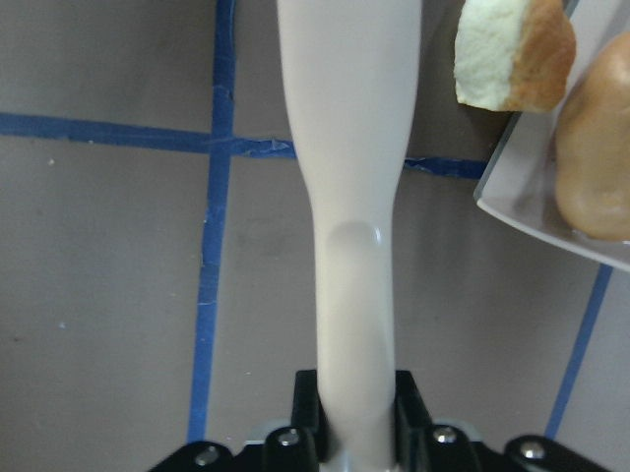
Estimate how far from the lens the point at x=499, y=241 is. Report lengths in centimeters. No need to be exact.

Roughly 26 cm from the viewpoint.

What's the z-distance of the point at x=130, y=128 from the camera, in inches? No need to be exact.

It's roughly 8 in from the lens.

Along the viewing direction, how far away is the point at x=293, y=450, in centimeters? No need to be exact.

The camera is 11 cm from the point at x=293, y=450.

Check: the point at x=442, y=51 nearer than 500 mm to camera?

yep

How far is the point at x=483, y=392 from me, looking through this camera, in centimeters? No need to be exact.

I'd estimate 29 cm.

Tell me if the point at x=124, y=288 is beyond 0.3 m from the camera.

nope

